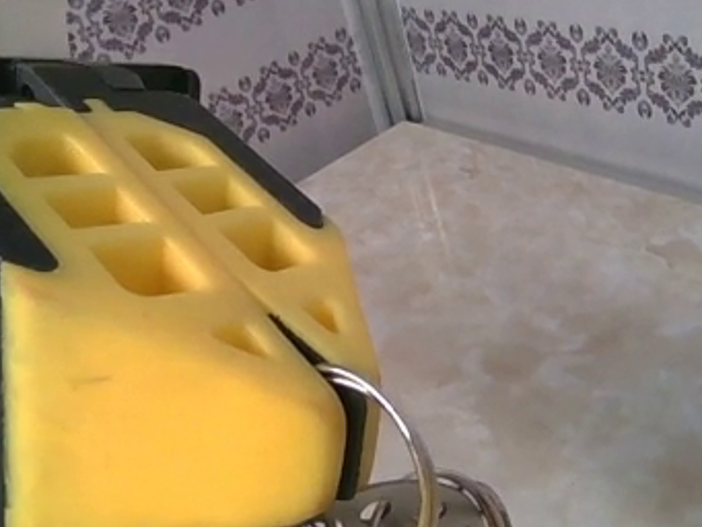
closest to cam between the point at 435,451 and the point at 227,427? Answer: The point at 227,427
Along the viewing direction, how far away is the point at 153,369? Answer: Approx. 8.3cm
How far does the camera sit from the point at 501,425? Answer: Approx. 46.8cm
From the camera, how far is the point at 29,178? Answer: Approx. 10.3cm
Say the depth of the point at 186,285. Answer: Approx. 9.5cm
Give the depth of the point at 336,132 relative to the camera. Answer: Approx. 86.7cm
Using depth, how far is the point at 227,427 from the point at 435,451? Answer: Approx. 39.4cm
